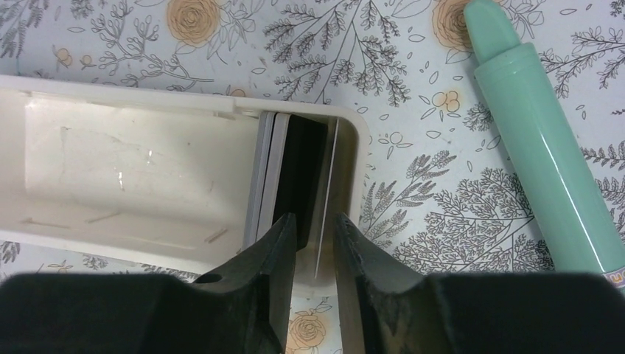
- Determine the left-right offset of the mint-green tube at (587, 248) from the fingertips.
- 150 millimetres to the right, more or less.
